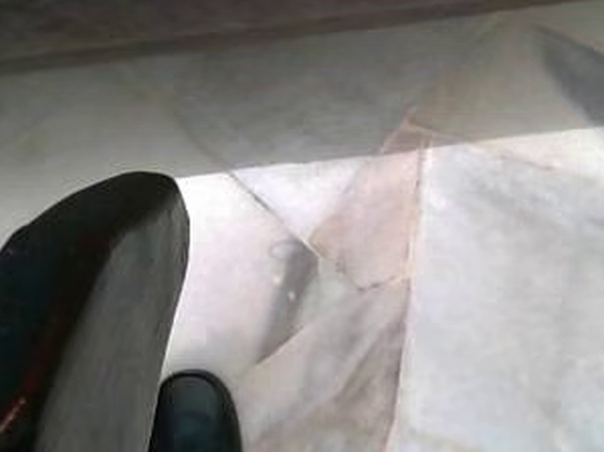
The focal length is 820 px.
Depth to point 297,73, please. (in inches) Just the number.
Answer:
26.3
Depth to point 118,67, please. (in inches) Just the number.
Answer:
26.4
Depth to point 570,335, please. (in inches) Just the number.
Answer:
25.5
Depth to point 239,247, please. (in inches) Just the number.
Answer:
25.9
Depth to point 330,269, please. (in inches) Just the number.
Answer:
25.8
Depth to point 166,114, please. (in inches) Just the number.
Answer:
26.3
